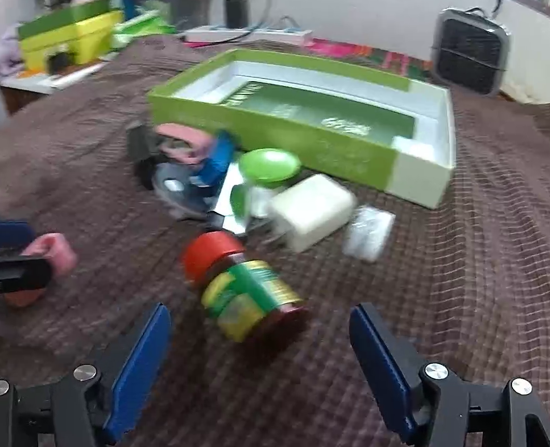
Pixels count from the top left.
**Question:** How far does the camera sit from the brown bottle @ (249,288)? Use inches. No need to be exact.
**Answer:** approximately 4 in

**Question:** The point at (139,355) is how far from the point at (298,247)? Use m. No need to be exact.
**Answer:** approximately 0.10 m

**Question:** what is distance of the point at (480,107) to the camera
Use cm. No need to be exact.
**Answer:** approximately 32 cm

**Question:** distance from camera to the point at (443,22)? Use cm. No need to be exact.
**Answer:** approximately 35 cm

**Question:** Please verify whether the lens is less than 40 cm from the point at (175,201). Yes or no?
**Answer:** yes

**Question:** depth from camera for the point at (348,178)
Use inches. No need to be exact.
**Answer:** approximately 8 in

